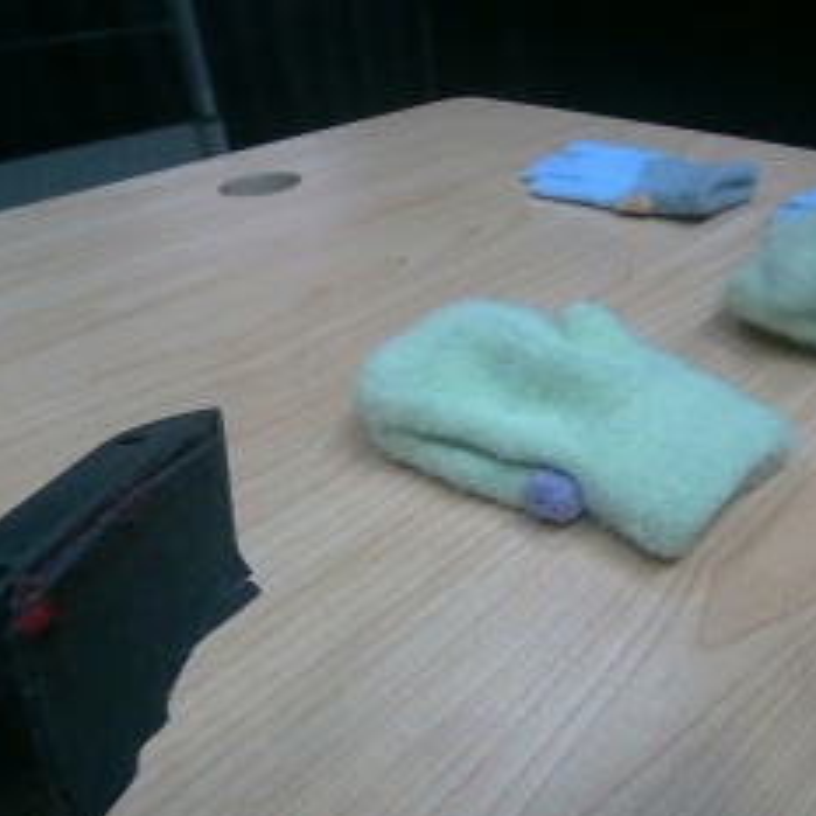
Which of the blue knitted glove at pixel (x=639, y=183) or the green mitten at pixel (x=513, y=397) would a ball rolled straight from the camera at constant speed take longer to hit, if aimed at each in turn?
the blue knitted glove

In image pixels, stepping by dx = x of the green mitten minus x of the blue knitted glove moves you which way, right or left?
left

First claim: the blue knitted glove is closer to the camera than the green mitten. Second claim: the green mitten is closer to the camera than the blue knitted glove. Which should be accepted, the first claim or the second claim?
the second claim

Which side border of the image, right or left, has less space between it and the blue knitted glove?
right

